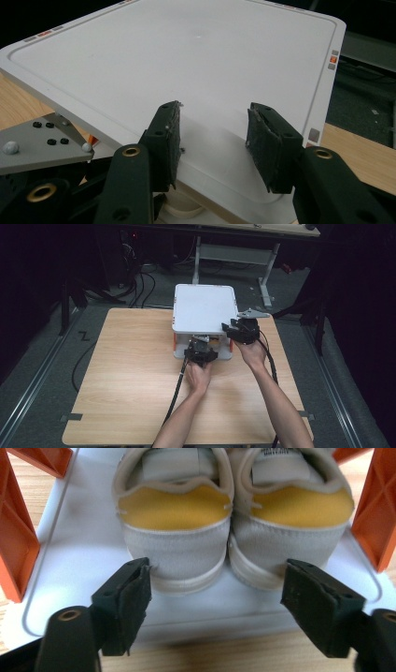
<question>Between pixel 238,587 and the shoes near 234,536, which is nearer the lens?</question>
<answer>Looking at the shoes near 234,536 and pixel 238,587, the camera sits closer to the shoes near 234,536.</answer>
<question>Between pixel 231,587 and pixel 339,512, which is nearer the lens?</question>
<answer>Looking at pixel 339,512 and pixel 231,587, the camera sits closer to pixel 339,512.</answer>
<question>Between pixel 119,543 and pixel 235,620, which is nearer the lens?</question>
<answer>Looking at pixel 235,620 and pixel 119,543, the camera sits closer to pixel 235,620.</answer>
<question>How far away does pixel 239,606 sit from the point where this was shot, in m? A rough figure will do.</question>
<answer>The distance from the camera to pixel 239,606 is 0.13 meters.</answer>
<question>Measure the shoes near 234,536 to pixel 119,543, straight line. [m] A rough figure will do.</question>
<answer>distance from the shoes near 234,536 to pixel 119,543 is roughly 0.08 meters</answer>
